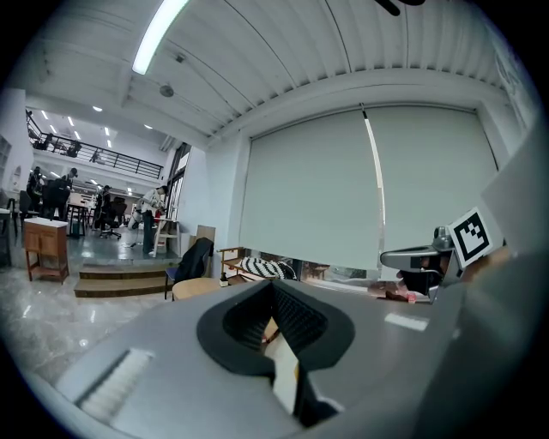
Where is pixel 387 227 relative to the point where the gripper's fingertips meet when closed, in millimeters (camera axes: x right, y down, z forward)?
(1033, 50, 810)

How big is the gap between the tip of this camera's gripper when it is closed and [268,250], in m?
1.530

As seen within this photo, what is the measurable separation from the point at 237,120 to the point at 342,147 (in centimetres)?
179.0

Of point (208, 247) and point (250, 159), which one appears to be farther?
point (250, 159)

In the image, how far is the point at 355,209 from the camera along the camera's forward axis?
1.104m

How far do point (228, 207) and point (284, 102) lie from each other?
65.11 inches

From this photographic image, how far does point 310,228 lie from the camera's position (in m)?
1.332

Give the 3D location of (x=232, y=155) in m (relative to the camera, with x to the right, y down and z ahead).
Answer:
(-0.608, -0.991, 1.968)

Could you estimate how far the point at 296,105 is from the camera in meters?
1.393

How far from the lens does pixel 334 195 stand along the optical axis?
1237 mm

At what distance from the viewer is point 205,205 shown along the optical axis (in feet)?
7.316

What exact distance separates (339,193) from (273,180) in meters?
0.857

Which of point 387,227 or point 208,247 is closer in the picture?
point 387,227

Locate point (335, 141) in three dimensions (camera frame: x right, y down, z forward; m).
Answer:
(0.755, -0.865, 1.276)

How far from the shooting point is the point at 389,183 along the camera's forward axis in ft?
3.087

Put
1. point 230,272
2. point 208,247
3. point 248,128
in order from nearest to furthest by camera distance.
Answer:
point 208,247 → point 230,272 → point 248,128

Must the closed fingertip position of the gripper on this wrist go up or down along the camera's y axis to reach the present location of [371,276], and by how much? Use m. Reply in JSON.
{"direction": "down", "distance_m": 0.583}

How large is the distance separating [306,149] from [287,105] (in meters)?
0.696

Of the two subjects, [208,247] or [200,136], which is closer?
[208,247]

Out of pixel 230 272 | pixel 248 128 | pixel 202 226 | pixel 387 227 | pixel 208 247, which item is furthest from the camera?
pixel 202 226

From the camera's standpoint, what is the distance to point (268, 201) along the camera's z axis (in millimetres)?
1695

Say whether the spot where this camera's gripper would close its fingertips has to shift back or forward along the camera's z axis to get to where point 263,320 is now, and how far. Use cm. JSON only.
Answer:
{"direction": "back", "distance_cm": 1.8}

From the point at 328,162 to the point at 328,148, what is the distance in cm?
18.2

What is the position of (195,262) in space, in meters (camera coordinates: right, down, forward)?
(-0.868, 0.543, 1.335)

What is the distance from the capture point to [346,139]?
1211mm

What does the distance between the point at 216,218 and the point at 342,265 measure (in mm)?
1821

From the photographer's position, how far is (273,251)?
5.098ft
